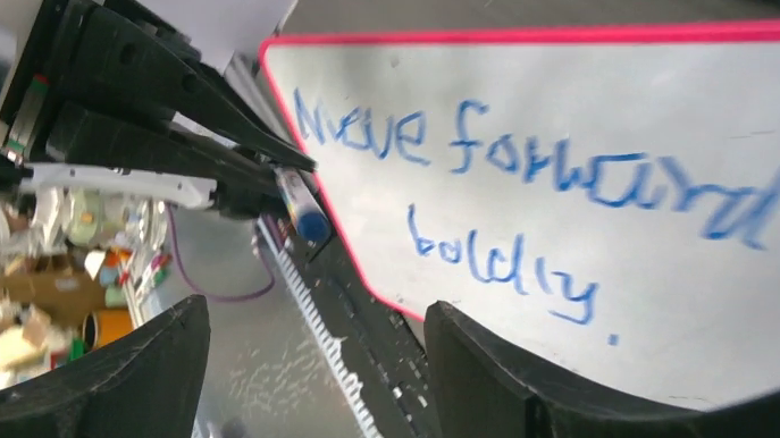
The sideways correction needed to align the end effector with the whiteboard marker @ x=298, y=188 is 1.1 cm to the left.
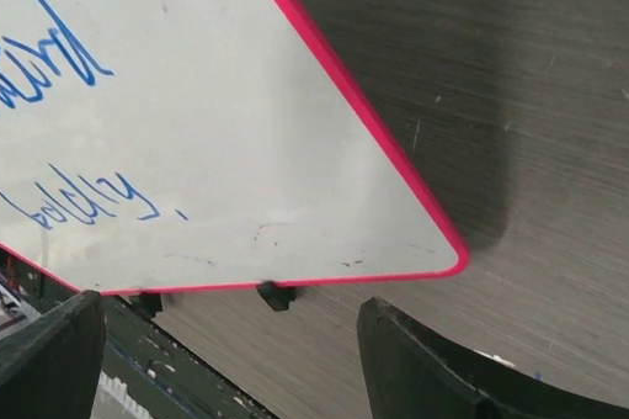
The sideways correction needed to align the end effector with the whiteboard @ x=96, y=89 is 6.7 cm to the left.
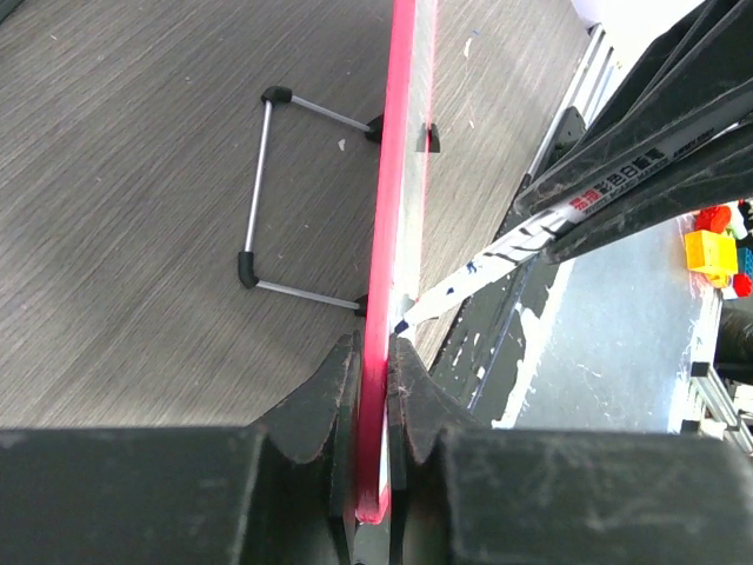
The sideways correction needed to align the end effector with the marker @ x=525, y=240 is 4.7 cm to the right.
